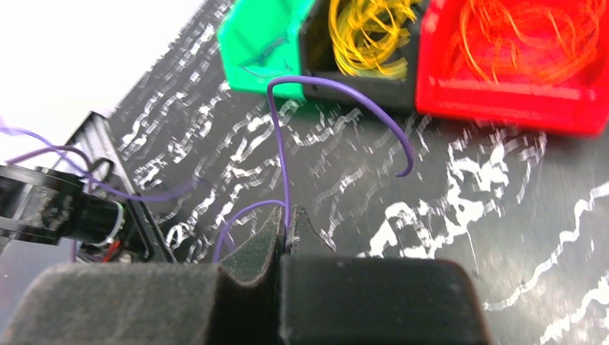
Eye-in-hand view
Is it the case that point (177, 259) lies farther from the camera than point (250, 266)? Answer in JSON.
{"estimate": true}
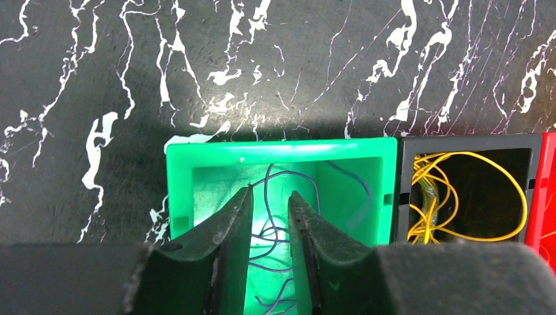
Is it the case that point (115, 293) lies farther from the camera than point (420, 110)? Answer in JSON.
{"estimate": false}
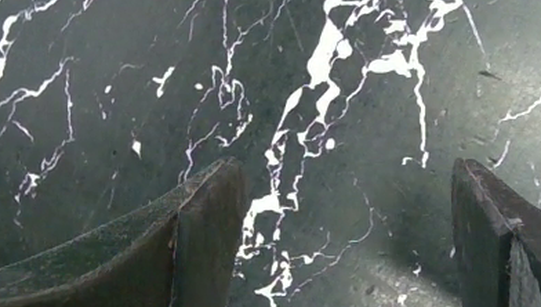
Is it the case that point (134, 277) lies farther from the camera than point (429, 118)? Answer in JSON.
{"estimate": false}
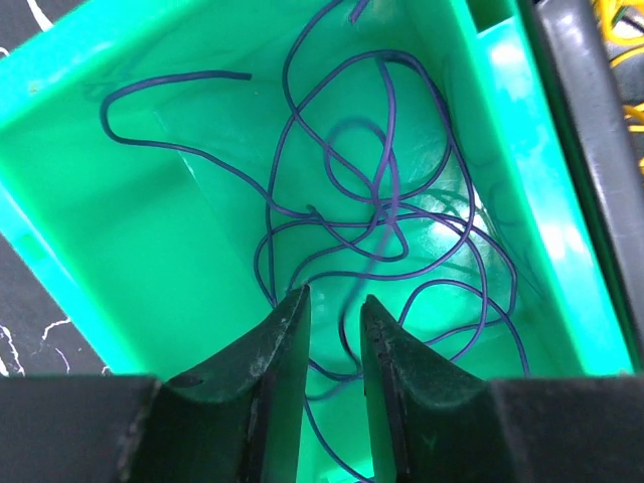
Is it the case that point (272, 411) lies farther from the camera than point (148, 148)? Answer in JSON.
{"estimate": false}
